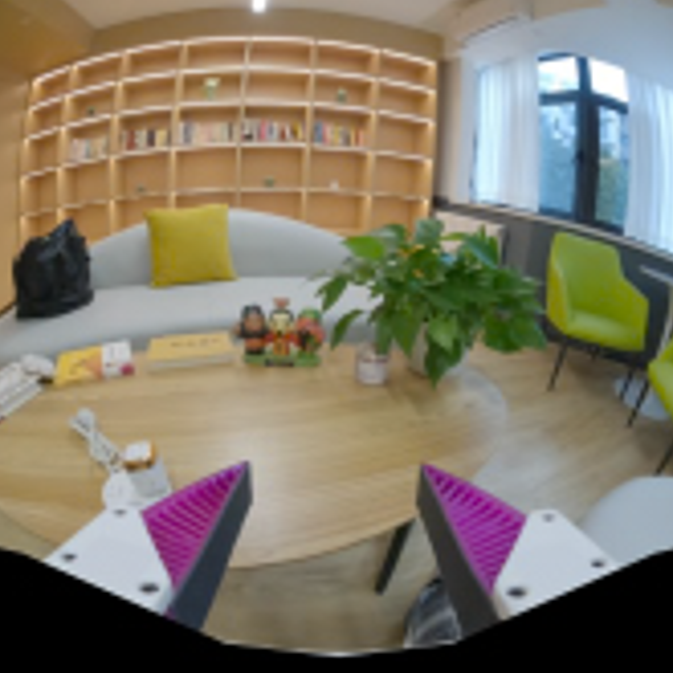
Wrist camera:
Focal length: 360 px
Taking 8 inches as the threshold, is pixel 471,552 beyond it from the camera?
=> nope
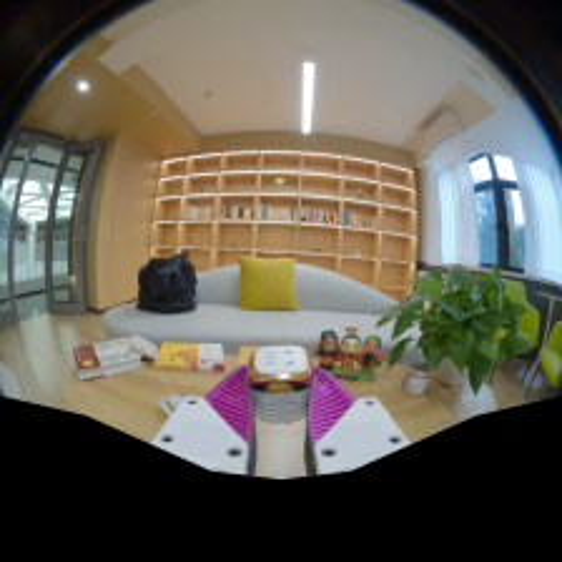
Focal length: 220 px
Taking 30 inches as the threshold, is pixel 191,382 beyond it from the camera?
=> nope
